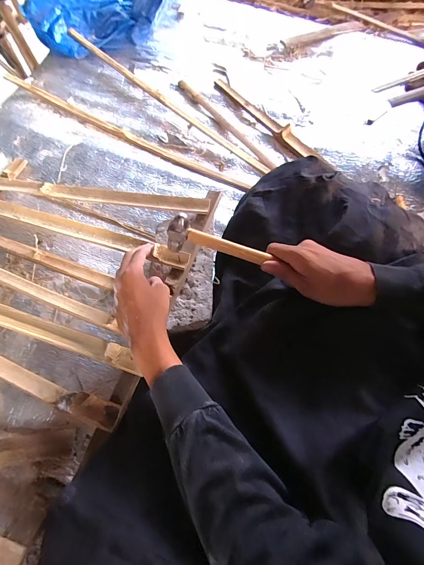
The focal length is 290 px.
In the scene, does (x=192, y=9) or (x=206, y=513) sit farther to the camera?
(x=192, y=9)

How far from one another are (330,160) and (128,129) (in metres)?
0.527

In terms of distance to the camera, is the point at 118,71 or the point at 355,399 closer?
the point at 355,399

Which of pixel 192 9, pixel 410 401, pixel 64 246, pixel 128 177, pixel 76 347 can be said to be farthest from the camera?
pixel 192 9

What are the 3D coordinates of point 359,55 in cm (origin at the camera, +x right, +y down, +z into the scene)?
(44.8, -70.5, 89.7)

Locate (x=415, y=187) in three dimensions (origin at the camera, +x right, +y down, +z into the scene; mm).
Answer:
(474, -227, 702)

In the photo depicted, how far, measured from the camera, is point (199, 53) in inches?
34.04

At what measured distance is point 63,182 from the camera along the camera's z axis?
2.169 feet

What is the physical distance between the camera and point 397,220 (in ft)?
1.603

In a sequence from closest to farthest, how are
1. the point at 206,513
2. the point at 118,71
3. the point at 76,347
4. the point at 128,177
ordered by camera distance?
the point at 206,513, the point at 76,347, the point at 128,177, the point at 118,71

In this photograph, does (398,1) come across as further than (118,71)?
Yes

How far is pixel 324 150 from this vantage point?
0.731 metres

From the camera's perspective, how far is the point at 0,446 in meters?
0.422

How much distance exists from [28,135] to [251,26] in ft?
2.585

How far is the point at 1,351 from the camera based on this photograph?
498 mm

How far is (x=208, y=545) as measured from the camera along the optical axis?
0.867 ft

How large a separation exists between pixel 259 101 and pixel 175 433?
2.749 feet

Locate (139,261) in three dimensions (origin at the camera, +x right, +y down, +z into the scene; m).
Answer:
(-0.114, -0.033, 0.435)

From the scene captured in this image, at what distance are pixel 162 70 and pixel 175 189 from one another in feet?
1.423

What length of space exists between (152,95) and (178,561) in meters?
0.934

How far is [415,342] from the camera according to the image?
0.357 m

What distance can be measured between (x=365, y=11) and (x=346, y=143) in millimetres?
663

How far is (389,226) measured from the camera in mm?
468
